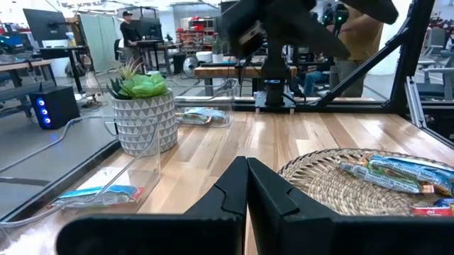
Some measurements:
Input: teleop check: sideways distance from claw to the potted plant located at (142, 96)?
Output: Roughly 18.3cm to the left for the potted plant located at (142, 96).
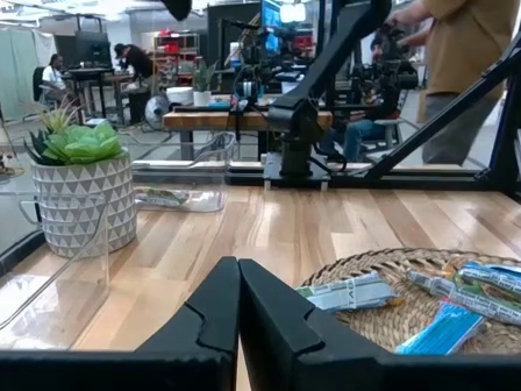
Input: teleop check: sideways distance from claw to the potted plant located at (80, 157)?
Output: Roughly 16.9cm to the left for the potted plant located at (80, 157).
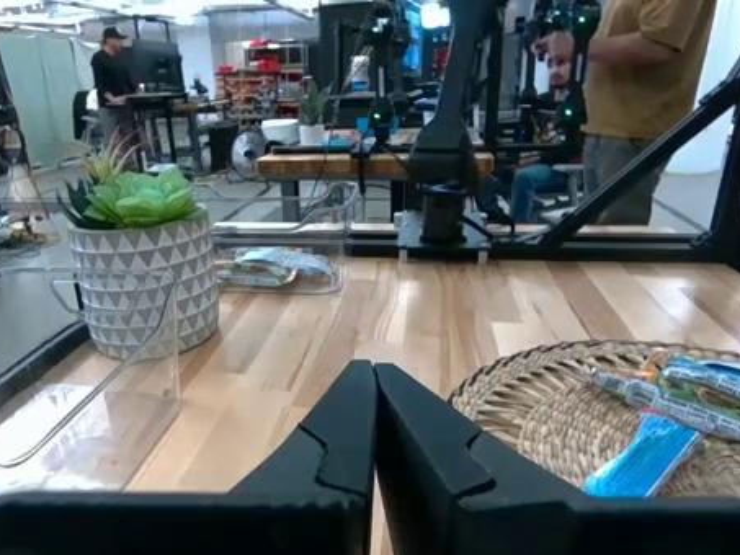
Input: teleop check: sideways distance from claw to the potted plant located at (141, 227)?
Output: Roughly 18.0cm to the left for the potted plant located at (141, 227).
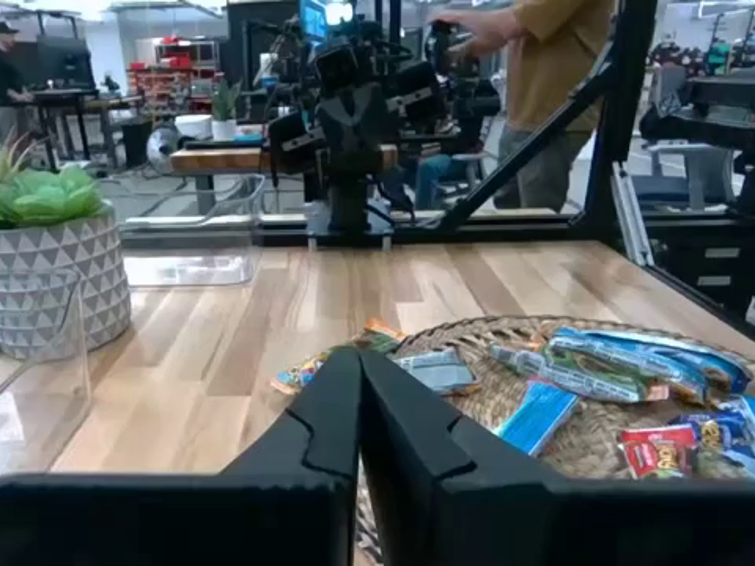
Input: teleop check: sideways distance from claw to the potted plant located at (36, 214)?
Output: Roughly 25.0cm to the left for the potted plant located at (36, 214).
